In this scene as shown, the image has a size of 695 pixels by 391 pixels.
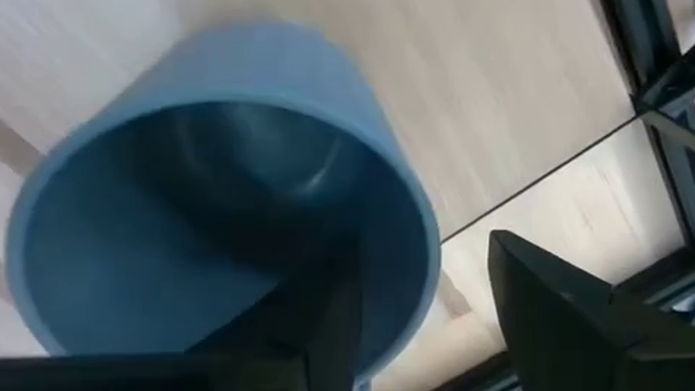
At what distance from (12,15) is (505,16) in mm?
166

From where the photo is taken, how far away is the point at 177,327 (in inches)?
5.23

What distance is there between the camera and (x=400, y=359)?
1.062 ft

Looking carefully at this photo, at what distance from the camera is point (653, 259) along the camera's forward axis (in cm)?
30.0

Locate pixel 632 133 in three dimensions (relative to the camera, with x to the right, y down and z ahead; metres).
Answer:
(0.161, -0.035, 0.252)

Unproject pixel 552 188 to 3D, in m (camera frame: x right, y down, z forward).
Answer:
(0.119, -0.004, 0.265)

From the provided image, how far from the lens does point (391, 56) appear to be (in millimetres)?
175

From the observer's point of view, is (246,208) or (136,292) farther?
(246,208)

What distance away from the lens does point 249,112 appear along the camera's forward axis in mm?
172

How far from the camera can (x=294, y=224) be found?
0.184 meters

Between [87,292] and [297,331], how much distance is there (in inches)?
2.88

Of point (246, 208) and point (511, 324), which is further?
point (246, 208)

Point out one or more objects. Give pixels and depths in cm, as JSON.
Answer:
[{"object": "mug", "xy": [220, 199], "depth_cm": 17.8}]

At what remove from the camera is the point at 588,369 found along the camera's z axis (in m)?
0.066

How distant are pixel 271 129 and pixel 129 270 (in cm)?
6.9

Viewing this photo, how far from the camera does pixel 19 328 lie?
10.84 inches

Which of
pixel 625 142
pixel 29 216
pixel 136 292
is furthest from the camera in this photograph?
pixel 625 142

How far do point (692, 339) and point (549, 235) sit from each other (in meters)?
0.235
